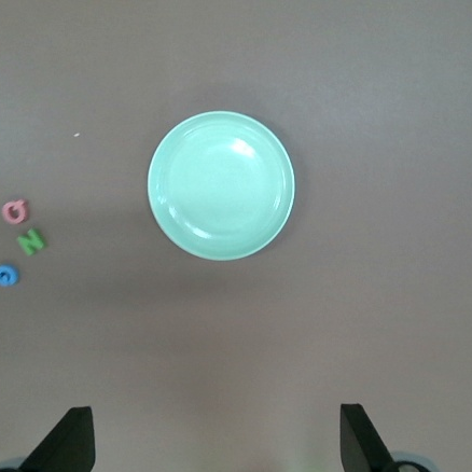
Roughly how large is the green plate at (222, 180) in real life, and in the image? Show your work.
Real size ≈ 19.8 cm
Opposite edges: (220, 111), (220, 260)
Size in pixels = 260 − 111 = 149 px
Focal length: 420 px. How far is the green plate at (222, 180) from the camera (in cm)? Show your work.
Distance = focal length × real size ÷ size in pixels = 420 × 19.8 ÷ 149 = 55.8 cm
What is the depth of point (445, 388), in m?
0.643
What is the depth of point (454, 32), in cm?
51.7
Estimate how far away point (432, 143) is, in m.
0.552
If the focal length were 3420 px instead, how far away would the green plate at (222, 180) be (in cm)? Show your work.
Distance = focal length × real size ÷ size in pixels = 3420 × 19.8 ÷ 149 = 454.5 cm
